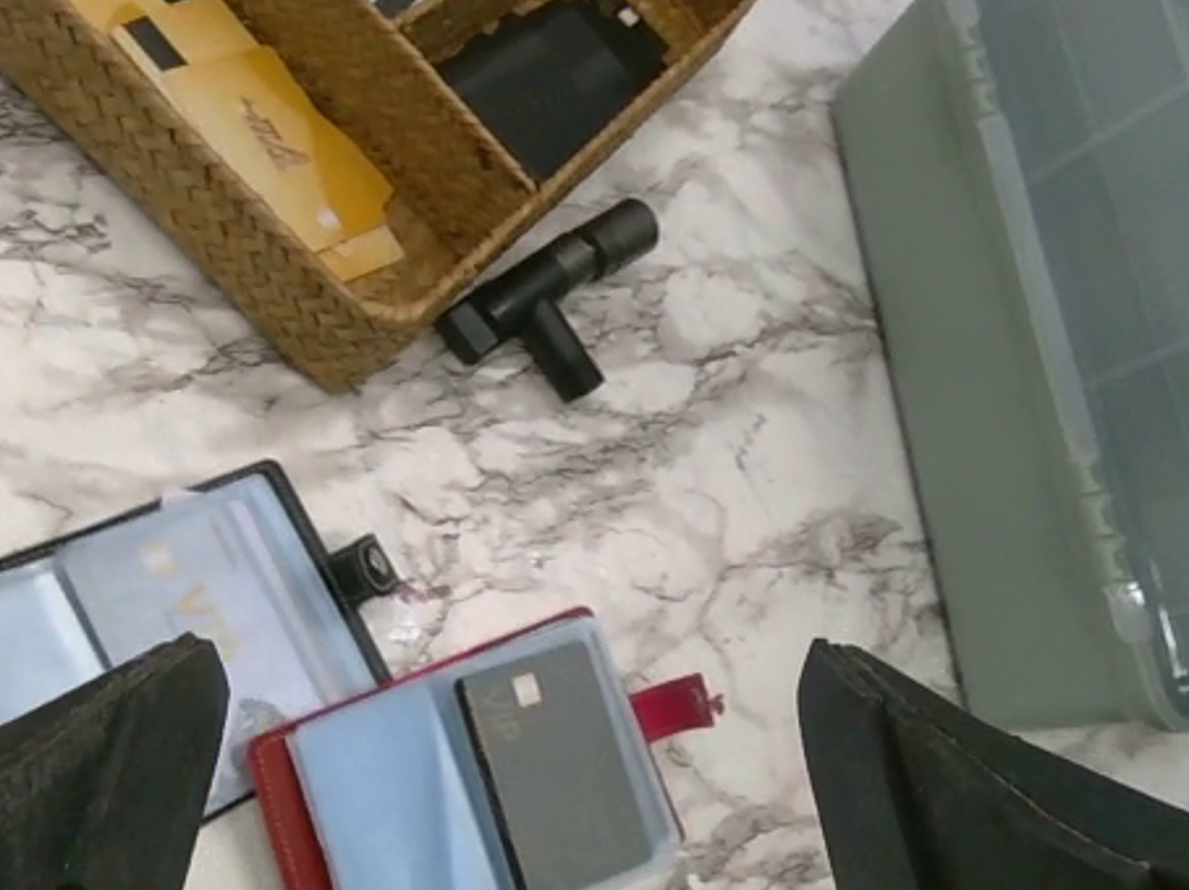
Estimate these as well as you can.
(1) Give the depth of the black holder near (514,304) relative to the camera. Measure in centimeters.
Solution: about 42.7 cm
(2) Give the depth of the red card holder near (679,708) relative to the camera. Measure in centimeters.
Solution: about 40.0 cm
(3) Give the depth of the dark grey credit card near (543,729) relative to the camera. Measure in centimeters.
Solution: about 38.0 cm
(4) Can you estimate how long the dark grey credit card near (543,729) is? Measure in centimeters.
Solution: about 8.4 cm
